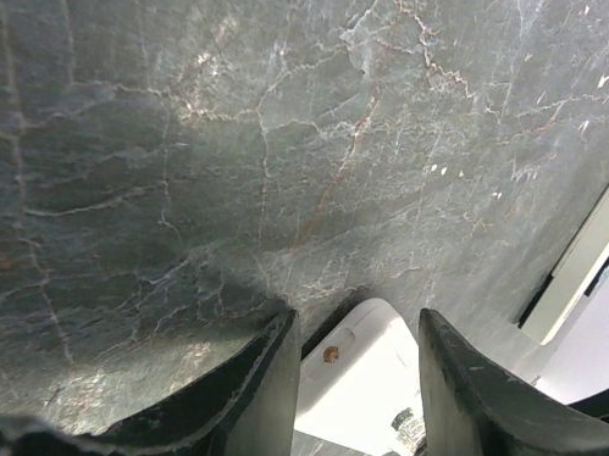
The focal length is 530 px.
Question: Next: pixel [311, 324] or pixel [448, 213], which is closer to the camera? Format: JSON
Answer: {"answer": "pixel [311, 324]"}

Question: I'd like the distance from the camera to pixel [364, 372]. Use centimeters. Format: JSON
Answer: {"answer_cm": 16.5}

Question: Camera-to-pixel [138, 438] range in centimeters? Format: JSON
Answer: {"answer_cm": 6.8}

Question: Between pixel [300, 103] and pixel [95, 95], what's closest to the camera? Format: JSON
Answer: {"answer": "pixel [95, 95]"}

Question: What's the straight distance from pixel [311, 324] over to pixel [138, 438] in centimeters? Format: JSON
Answer: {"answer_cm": 9.7}

Question: How far away from the viewer does pixel [316, 433] sit in centimeters? Format: JSON
Answer: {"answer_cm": 17.4}

Question: Please give distance of pixel [364, 372] from pixel [95, 95]. Use centimeters. Format: JSON
Answer: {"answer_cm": 11.8}

